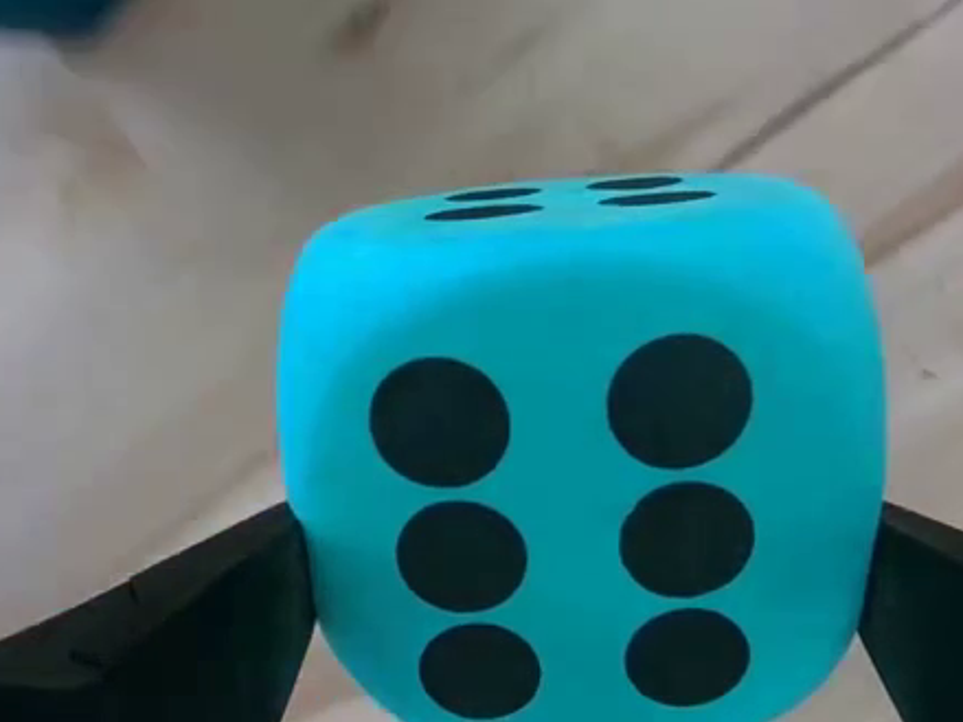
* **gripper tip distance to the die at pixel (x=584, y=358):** 0.035 metres
